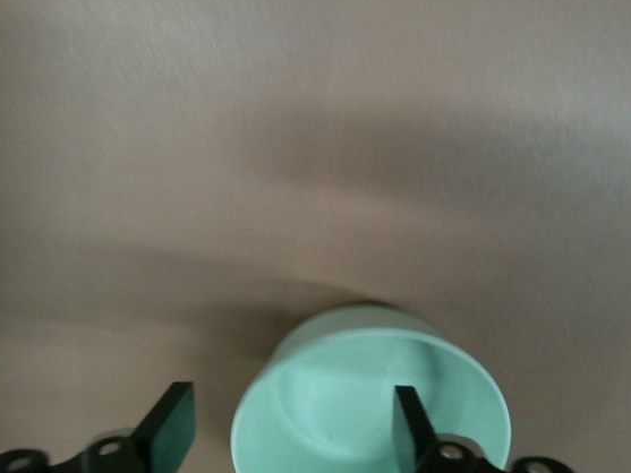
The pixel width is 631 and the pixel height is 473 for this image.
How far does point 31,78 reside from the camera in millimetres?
178

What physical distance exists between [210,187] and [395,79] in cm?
8.9

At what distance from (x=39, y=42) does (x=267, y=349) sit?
16.2cm

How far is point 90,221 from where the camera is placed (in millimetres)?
196

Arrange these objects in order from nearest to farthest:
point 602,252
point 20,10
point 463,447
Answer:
point 463,447 < point 20,10 < point 602,252

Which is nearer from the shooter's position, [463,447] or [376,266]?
[463,447]

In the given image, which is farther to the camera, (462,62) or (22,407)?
(22,407)

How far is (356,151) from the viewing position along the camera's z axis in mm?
186

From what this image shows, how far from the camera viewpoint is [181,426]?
141 millimetres

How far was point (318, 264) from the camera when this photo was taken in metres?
0.202

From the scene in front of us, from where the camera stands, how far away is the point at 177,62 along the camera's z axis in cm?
17.6

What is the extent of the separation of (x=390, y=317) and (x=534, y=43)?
0.413 ft

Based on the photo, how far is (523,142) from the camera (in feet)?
0.607

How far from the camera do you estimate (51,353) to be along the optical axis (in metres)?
0.216

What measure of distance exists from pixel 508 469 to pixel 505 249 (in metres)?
0.129

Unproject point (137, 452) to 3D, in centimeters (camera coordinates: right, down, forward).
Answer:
(-4.6, 5.5, 11.0)

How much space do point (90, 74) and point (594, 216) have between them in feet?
0.732

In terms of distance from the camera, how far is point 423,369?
216mm

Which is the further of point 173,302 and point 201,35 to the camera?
point 173,302

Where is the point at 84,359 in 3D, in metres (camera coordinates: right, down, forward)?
(-0.115, 0.061, 0.217)

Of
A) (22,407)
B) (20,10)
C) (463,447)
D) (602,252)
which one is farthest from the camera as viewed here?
(22,407)

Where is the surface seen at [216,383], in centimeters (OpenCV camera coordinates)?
(-5.0, 7.5, 22.1)
